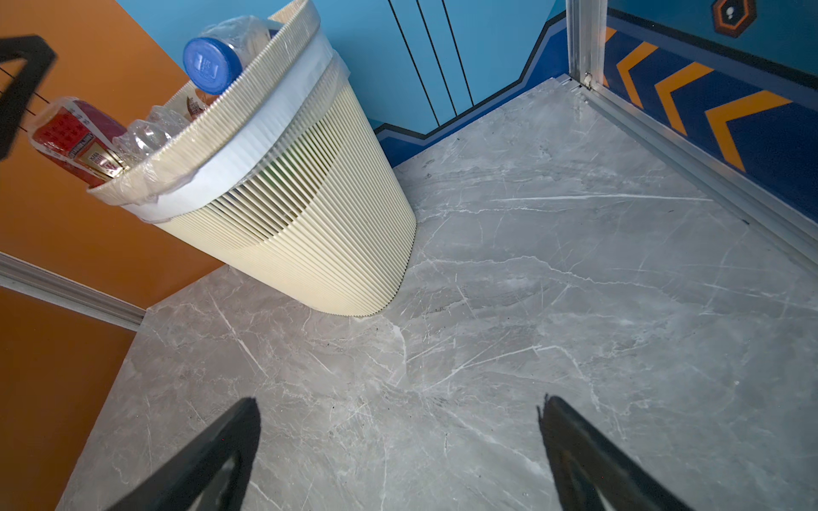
For pointing at the bin located at (274, 187), the required shift in the wrist image is up.
In this image, the depth of the bin located at (274, 187) is roughly 24.4 cm.
With respect to the gripper tips, the lateral displacement of the bin located at (274, 187) is 10.4 cm to the left.
